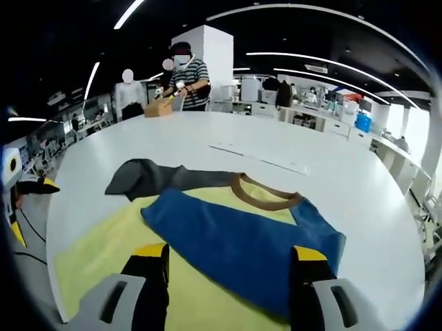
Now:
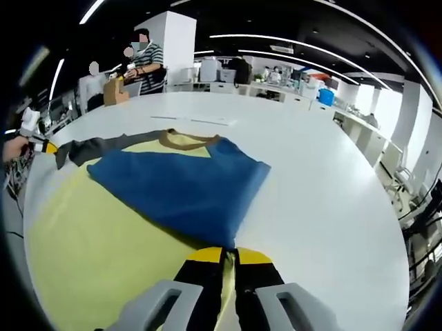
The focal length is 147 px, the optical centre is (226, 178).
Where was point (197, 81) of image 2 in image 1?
[238, 100]
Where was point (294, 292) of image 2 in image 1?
on the gripper
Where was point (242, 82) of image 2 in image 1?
[283, 104]
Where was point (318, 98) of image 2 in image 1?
[355, 123]
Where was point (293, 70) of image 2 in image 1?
[328, 91]
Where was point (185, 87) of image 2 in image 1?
[225, 105]
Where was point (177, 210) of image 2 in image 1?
[279, 293]
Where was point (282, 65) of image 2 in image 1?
[316, 85]
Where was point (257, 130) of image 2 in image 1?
[326, 182]
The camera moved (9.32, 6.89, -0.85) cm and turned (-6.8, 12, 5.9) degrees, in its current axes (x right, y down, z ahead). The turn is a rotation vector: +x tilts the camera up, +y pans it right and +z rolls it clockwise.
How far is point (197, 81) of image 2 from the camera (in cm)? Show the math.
In image 1: (238, 100)
Lens distortion: too large to triangulate
Depth by eye ≈ 200.5 cm
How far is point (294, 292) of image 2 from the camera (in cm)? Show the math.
In image 1: it moves with the camera, so can't triangulate
Depth by eye ≈ 4.7 cm
